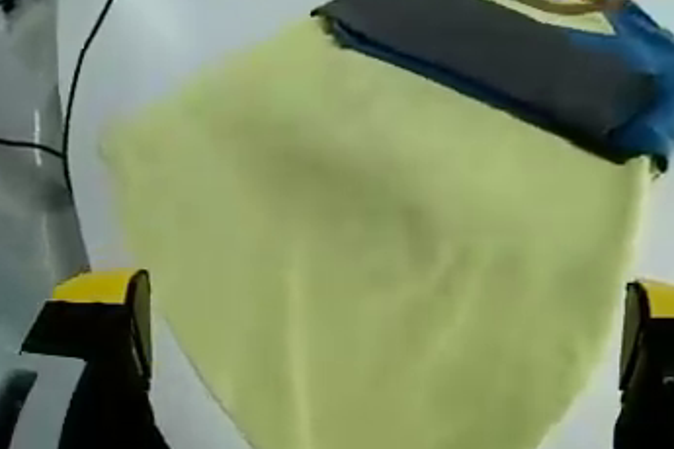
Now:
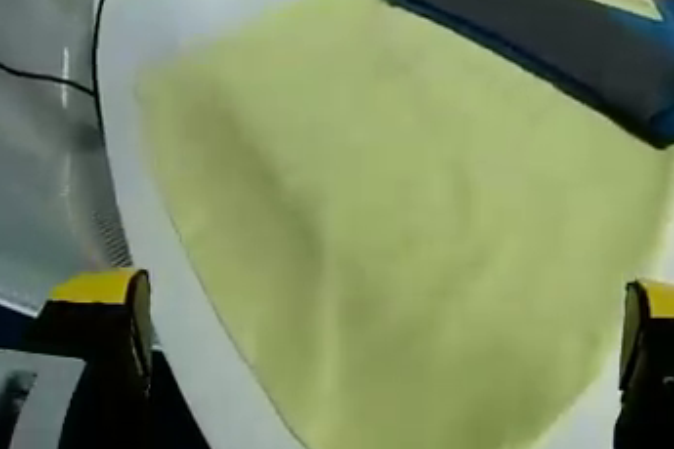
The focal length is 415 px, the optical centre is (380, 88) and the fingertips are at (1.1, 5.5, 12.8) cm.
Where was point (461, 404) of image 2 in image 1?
[441, 430]
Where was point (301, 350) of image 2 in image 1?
[277, 393]
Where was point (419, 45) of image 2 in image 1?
[371, 85]
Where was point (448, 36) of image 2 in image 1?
[398, 73]
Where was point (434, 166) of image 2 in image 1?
[392, 203]
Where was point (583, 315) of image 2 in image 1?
[557, 332]
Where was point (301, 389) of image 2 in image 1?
[281, 433]
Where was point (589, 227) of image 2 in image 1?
[551, 249]
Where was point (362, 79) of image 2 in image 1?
[317, 123]
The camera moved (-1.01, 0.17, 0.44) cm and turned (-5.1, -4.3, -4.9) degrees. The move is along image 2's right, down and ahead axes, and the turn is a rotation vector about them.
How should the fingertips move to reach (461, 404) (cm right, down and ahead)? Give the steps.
Same point in image 1: (441, 430)
Lens distortion: too large to triangulate
Estimated depth ≈ 12.7 cm
Right of the camera ≈ 3.2 cm
Down from the camera ≈ 12.6 cm
Offset = (right, down, depth) − fingertips = (3.2, 12.6, 12.7) − (1.1, 5.5, 12.8) = (2.1, 7.1, -0.1) cm
Between the fingers? no
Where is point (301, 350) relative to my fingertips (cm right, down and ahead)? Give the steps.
Same point in image 1: (277, 393)
Lens distortion: too large to triangulate
Estimated depth ≈ 15.3 cm
Right of the camera ≈ -3.4 cm
Down from the camera ≈ 11.5 cm
Offset = (right, down, depth) − fingertips = (-3.4, 11.5, 15.3) − (1.1, 5.5, 12.8) = (-4.5, 6.0, 2.5) cm
Between the fingers? no
